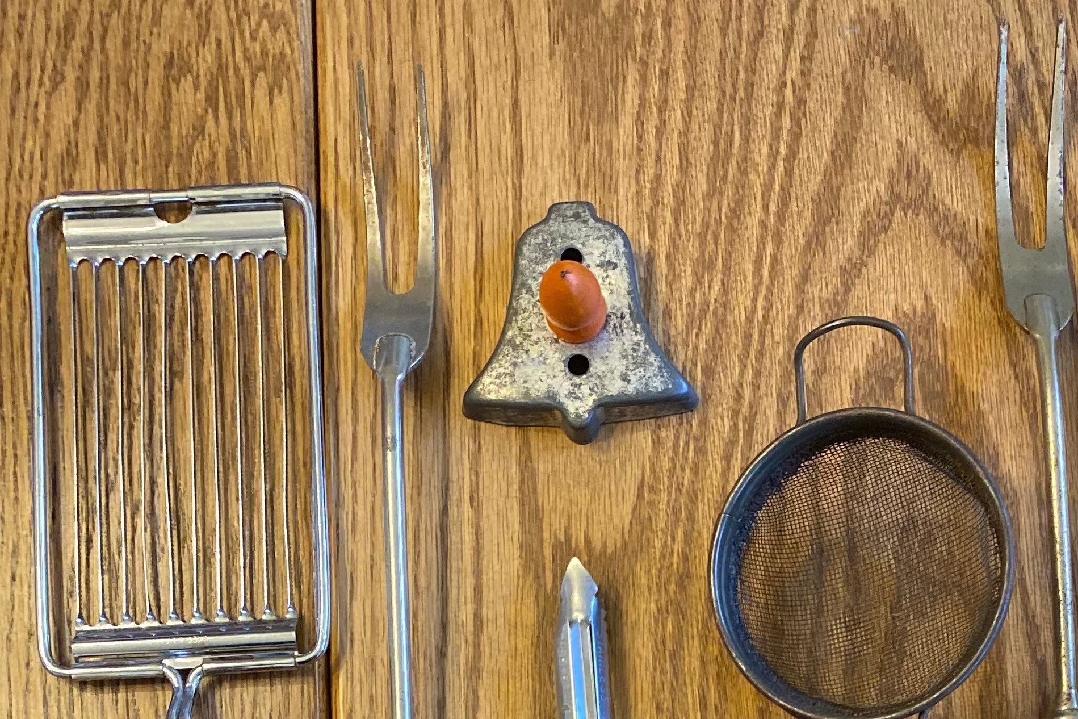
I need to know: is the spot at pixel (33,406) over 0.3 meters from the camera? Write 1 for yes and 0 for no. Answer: 1
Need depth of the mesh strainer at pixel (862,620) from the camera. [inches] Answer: Roughly 26.9 inches.
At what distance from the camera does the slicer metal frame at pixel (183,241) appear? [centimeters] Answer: Roughly 70.3 centimeters.
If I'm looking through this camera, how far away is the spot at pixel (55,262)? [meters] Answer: Roughly 0.710 meters.
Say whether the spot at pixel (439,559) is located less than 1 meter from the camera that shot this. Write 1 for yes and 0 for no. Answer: 1
